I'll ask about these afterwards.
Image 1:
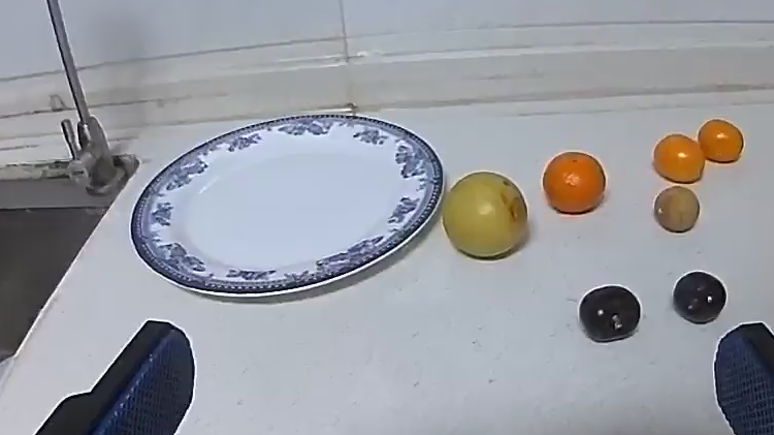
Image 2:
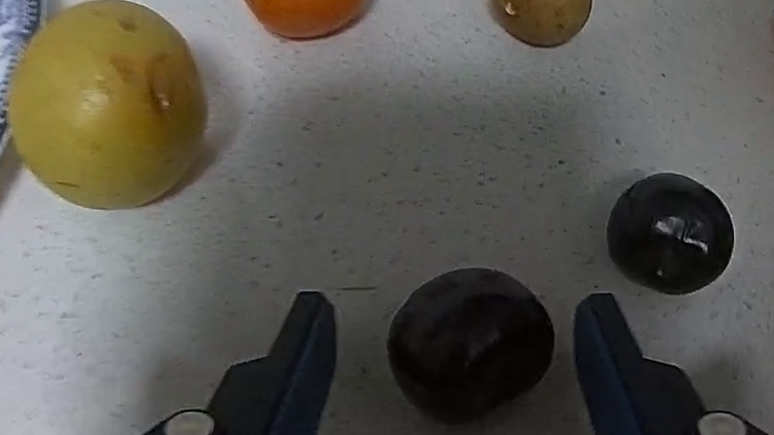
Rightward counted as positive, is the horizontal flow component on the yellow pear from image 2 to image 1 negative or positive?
positive
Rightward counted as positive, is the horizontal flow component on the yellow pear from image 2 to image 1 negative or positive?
positive
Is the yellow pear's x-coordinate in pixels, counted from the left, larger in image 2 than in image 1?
no
